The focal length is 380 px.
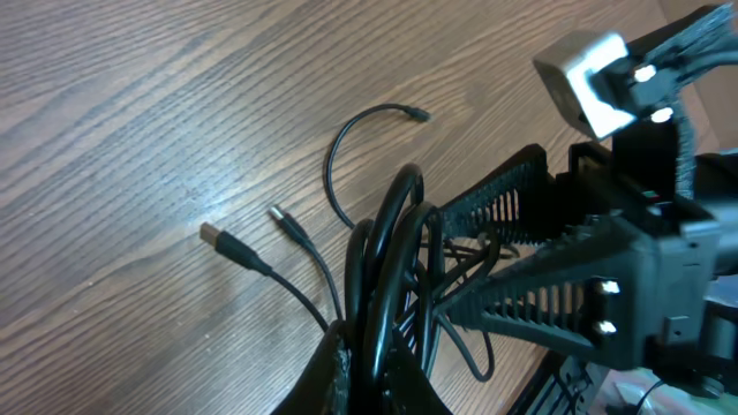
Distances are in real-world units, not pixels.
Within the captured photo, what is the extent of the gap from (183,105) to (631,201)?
0.305 metres

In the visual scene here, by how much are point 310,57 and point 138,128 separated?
0.528ft

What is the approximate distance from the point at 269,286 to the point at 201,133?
137 mm

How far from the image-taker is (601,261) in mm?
139

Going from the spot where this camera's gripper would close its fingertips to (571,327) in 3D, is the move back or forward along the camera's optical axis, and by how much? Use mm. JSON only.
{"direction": "forward", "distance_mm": 68}

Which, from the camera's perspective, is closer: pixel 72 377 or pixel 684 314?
pixel 684 314

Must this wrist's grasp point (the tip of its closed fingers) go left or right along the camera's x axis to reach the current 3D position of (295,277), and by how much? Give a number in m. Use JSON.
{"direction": "left", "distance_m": 0.063}

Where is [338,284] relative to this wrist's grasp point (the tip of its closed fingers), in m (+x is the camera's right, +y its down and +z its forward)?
(-0.028, 0.036, 0.247)

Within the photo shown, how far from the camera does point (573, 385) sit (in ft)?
1.448

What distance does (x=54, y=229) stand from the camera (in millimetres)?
251

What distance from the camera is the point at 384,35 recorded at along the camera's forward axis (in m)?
0.393

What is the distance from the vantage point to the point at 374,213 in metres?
0.366

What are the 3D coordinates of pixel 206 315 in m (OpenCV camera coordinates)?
(-0.127, 0.083, 0.289)

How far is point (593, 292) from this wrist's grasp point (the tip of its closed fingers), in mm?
108

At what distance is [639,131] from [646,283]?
0.234 ft

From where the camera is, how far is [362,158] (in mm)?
367

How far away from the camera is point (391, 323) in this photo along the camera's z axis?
0.274ft

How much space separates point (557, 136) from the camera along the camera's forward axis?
20.05 inches

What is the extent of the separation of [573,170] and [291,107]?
23.5 cm

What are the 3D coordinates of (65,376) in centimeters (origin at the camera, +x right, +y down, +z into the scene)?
(-20.3, 11.2, 24.6)

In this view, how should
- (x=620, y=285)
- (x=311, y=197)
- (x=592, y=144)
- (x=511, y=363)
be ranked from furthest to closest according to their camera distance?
(x=511, y=363)
(x=311, y=197)
(x=592, y=144)
(x=620, y=285)

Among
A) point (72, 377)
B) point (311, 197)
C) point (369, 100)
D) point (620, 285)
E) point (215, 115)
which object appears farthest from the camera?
point (369, 100)

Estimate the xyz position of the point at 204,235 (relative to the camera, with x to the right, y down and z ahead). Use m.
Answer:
(-0.130, 0.022, 0.294)

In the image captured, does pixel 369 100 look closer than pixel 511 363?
Yes

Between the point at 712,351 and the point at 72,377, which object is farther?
the point at 712,351

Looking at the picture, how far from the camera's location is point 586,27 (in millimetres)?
570

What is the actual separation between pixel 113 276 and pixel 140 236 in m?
0.032
